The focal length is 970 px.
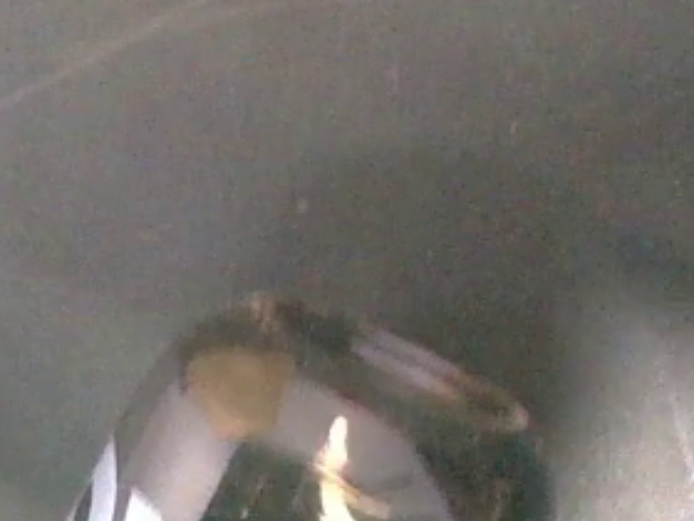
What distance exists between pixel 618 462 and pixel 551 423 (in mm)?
13

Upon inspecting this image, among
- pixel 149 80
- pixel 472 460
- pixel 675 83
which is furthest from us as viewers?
pixel 149 80

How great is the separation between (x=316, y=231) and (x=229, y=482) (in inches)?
2.89

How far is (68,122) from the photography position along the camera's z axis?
0.21 meters

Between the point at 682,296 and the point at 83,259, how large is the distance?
0.400 feet

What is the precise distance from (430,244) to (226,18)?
2.30 inches

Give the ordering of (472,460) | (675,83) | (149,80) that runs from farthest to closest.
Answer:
(149,80), (675,83), (472,460)

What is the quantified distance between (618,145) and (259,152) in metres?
0.07

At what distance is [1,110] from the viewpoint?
0.21 meters

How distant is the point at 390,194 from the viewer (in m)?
0.18

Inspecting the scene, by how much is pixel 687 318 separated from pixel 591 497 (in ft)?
0.12

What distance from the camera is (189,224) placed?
195mm

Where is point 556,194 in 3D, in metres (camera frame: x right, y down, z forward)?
(0.035, -0.011, 0.164)

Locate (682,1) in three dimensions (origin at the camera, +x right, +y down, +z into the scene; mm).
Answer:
(52, -40, 153)

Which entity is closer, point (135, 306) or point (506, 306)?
point (506, 306)

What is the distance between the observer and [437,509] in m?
0.12

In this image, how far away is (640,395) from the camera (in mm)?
161

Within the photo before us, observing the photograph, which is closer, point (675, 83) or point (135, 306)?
point (675, 83)

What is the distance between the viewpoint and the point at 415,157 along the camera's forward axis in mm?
174

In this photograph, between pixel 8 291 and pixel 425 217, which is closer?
pixel 425 217

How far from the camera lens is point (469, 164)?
170 millimetres

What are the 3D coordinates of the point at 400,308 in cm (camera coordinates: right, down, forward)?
(1.0, 0.9, 17.8)

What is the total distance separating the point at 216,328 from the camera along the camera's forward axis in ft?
0.45
